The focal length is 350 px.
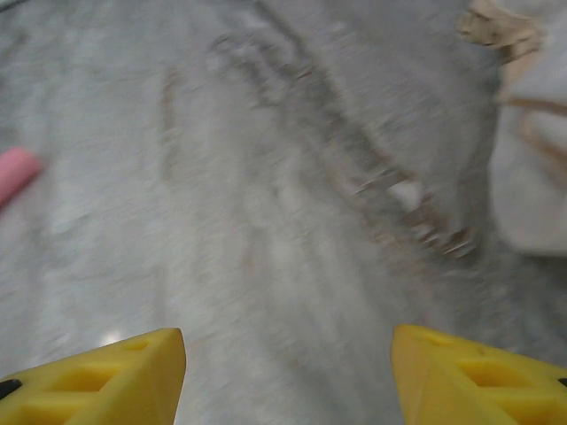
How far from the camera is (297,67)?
0.289m

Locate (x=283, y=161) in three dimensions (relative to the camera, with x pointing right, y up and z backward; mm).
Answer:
(-1, 36, -245)

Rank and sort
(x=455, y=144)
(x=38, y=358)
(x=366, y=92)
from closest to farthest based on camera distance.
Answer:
(x=38, y=358)
(x=455, y=144)
(x=366, y=92)

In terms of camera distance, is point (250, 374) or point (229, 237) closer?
point (250, 374)

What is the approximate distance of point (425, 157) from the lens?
236mm

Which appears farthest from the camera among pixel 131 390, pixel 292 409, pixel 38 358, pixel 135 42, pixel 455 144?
pixel 135 42

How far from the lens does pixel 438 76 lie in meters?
0.270

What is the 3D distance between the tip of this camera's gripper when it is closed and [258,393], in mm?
104

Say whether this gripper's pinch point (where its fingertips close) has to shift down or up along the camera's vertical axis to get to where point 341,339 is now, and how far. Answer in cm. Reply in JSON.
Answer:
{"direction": "down", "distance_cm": 3.3}

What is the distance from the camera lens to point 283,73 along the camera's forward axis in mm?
287

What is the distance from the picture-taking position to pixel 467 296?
192 millimetres

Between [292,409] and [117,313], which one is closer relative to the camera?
[292,409]

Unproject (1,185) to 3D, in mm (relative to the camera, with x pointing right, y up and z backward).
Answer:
(-197, 19, -238)

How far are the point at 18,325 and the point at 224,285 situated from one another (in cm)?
12.8

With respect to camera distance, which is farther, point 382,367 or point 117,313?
point 117,313

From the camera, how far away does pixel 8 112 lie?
29.6 centimetres

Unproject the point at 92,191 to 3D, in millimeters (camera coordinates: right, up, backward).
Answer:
(-139, 15, -248)

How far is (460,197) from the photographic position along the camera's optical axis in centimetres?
22.0

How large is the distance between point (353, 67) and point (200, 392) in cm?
25.8

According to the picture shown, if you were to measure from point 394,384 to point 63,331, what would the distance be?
0.623 ft

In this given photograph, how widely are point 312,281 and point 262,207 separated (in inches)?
2.34

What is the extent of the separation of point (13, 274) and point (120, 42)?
22.9 centimetres

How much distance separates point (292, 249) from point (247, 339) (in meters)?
0.059

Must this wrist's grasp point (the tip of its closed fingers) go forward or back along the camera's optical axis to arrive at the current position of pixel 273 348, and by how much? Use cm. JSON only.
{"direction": "forward", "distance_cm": 9.5}

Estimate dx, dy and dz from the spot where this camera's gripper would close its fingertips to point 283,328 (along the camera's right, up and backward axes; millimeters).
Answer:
(-1, -29, -100)

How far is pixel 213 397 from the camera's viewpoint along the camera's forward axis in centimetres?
18.0

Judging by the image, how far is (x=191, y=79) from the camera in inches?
11.56
